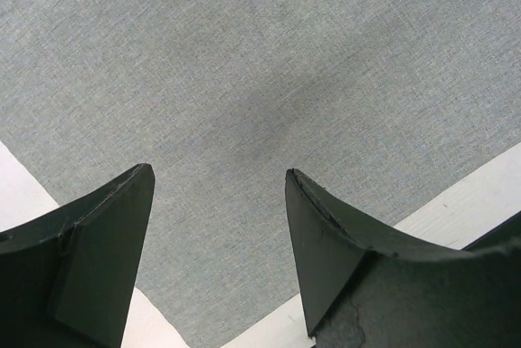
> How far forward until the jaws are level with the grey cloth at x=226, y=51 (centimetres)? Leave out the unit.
14.1
